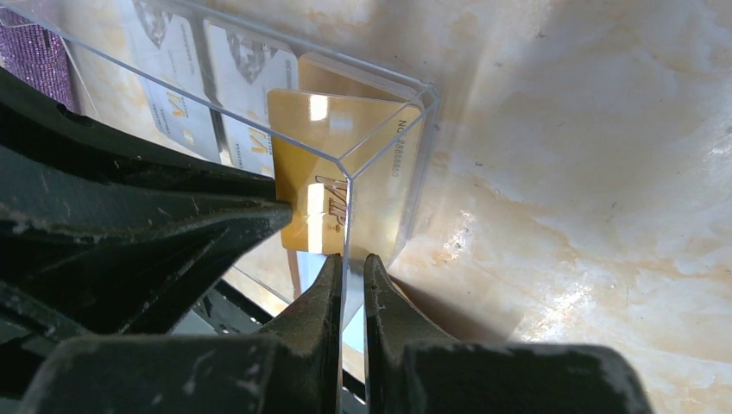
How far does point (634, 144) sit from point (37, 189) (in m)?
0.15

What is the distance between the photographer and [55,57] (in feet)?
0.94

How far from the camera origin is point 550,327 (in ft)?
0.57

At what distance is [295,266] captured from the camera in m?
0.27

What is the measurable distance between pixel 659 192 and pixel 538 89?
0.05 meters

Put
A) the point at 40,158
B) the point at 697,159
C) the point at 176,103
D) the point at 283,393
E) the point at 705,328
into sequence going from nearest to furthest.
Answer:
the point at 283,393, the point at 40,158, the point at 697,159, the point at 705,328, the point at 176,103

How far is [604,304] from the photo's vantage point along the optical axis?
152mm

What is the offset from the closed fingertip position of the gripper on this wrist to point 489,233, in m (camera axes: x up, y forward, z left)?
(0.010, 0.015, -0.058)

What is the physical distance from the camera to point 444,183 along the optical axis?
16.4 centimetres

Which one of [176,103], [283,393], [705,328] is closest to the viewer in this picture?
[283,393]

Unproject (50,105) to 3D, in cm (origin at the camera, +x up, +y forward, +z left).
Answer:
(2.7, 9.6, 8.2)

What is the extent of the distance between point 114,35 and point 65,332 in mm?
230

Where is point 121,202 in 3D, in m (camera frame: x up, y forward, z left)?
(0.002, 0.094, 0.062)

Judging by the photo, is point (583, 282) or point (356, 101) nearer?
point (356, 101)

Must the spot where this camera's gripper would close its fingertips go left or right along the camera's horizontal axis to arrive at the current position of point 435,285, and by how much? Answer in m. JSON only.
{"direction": "right", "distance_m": 0.042}

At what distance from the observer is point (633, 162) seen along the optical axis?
4.60 inches

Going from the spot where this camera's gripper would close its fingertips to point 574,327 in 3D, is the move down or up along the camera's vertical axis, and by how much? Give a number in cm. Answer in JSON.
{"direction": "down", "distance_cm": 3.3}

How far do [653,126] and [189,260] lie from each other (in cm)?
15.4

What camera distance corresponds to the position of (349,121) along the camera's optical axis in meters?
0.13

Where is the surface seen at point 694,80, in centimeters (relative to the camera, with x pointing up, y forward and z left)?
(3.4, 9.8, -8.7)

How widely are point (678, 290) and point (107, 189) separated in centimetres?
18.3

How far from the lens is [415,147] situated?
15.2 cm

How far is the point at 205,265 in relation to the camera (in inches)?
5.56

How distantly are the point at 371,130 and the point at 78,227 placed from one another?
90 mm

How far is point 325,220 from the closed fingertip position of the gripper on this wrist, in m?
0.03

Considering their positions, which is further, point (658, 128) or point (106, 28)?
point (106, 28)

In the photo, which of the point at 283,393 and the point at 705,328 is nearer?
the point at 283,393
